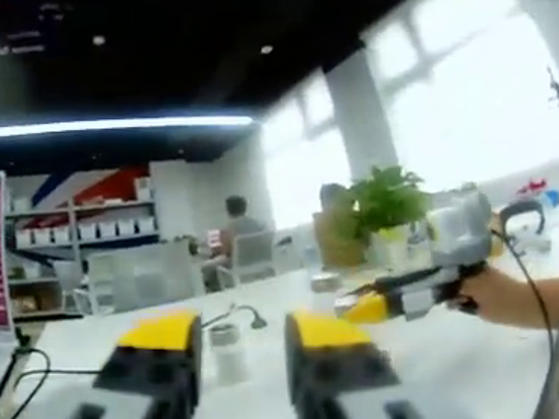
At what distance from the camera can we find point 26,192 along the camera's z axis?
3.971 m

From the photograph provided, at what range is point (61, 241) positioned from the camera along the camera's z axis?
4061mm

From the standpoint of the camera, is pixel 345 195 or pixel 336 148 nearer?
pixel 345 195

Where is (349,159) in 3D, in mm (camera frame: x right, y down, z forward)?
(782, -537, 3405)

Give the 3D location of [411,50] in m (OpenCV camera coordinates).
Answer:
(1.284, -1.432, 2.509)

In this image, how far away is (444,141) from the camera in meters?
2.464

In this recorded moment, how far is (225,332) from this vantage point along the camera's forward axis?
44.2cm

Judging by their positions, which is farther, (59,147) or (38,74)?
(59,147)

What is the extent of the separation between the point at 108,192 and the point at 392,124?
173.72 inches

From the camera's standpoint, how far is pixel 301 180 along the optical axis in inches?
165.00

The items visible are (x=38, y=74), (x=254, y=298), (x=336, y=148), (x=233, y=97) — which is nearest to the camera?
(x=254, y=298)

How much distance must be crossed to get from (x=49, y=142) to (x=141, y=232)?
81.85 inches

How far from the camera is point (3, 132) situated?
8.153ft

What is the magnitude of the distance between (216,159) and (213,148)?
357mm

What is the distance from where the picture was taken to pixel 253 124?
15.991 ft

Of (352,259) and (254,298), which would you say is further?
(352,259)

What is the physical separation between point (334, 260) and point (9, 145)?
483.5cm

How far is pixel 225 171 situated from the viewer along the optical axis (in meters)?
5.844

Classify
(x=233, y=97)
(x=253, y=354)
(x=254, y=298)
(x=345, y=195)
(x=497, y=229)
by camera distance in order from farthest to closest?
(x=233, y=97), (x=345, y=195), (x=254, y=298), (x=497, y=229), (x=253, y=354)

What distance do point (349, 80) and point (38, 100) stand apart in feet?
11.616

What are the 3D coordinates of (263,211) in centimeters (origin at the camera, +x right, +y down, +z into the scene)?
(-24.8, 2.4, 495.8)

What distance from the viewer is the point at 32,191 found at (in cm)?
404.4

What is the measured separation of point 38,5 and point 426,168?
115.25 inches
